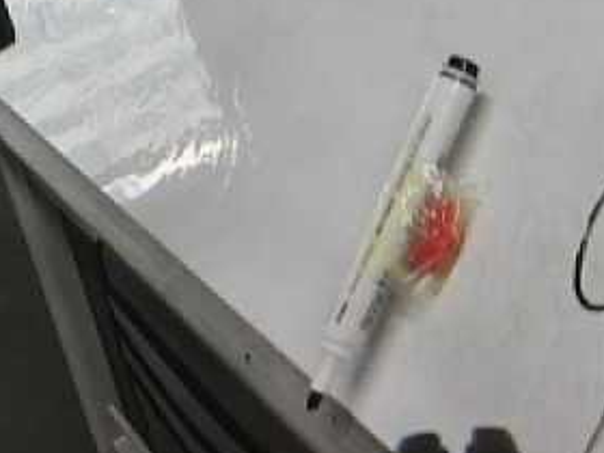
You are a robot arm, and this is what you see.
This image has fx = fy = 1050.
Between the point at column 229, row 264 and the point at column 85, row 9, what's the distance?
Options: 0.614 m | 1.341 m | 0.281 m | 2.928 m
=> 0.281 m
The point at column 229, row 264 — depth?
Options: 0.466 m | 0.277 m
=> 0.466 m
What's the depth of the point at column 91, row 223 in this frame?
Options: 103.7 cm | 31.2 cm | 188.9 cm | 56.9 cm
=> 56.9 cm
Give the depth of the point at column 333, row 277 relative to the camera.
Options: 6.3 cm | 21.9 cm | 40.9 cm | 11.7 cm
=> 40.9 cm
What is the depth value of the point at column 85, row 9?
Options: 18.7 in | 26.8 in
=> 26.8 in
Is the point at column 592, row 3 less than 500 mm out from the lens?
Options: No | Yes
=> Yes
